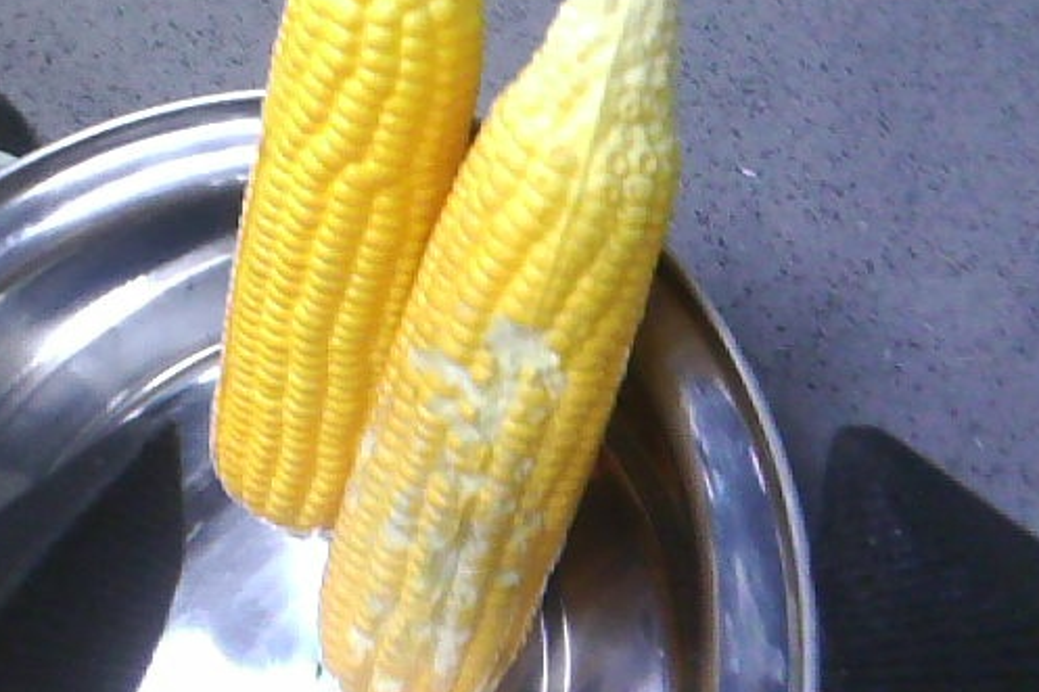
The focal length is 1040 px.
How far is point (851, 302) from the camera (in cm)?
36.7
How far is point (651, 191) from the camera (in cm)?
18.8
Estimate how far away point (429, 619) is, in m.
0.225
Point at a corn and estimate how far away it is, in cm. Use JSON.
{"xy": [506, 358], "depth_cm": 19.8}
